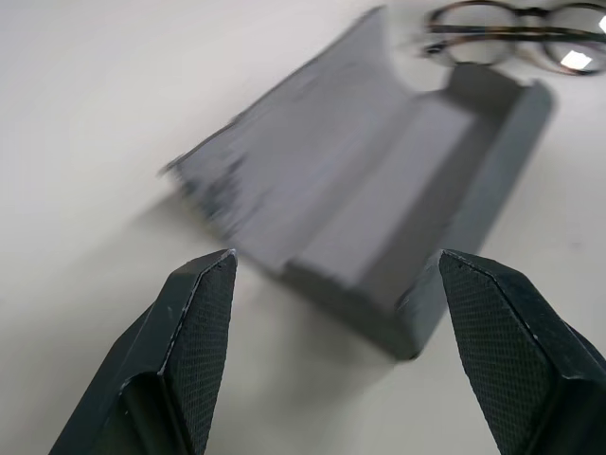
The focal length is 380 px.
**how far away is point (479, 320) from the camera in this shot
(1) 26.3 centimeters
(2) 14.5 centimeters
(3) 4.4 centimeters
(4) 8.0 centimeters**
4

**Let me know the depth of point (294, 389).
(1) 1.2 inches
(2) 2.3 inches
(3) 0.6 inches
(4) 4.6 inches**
4

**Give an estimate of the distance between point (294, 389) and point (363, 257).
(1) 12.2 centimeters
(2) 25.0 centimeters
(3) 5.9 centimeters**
3

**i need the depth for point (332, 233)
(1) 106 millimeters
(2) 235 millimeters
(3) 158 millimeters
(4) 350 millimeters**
3

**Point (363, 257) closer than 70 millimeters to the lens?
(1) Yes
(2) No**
2

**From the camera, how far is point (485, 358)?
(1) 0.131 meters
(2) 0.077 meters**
2

